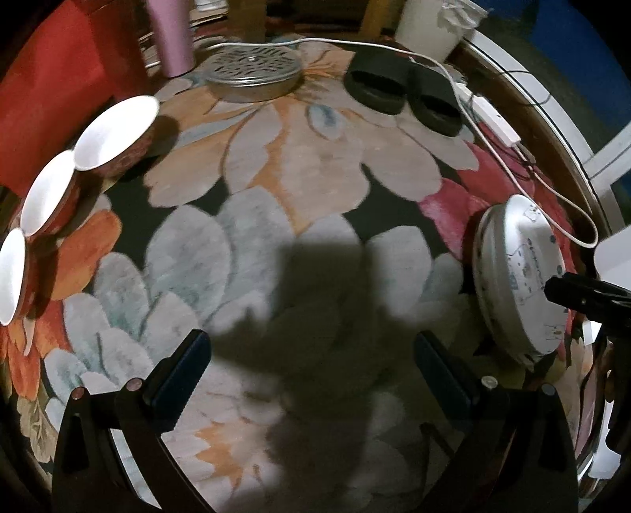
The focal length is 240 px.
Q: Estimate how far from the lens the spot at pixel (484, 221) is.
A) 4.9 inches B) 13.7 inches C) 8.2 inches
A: C
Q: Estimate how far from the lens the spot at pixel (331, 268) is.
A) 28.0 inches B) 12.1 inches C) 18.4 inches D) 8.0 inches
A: D
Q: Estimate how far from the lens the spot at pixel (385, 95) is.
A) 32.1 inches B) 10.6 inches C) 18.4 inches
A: B
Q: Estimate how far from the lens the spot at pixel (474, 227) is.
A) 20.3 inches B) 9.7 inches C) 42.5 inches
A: B
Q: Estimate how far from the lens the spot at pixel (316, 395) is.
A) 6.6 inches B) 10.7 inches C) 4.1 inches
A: A
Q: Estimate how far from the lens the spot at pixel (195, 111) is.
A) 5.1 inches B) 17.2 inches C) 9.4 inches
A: C
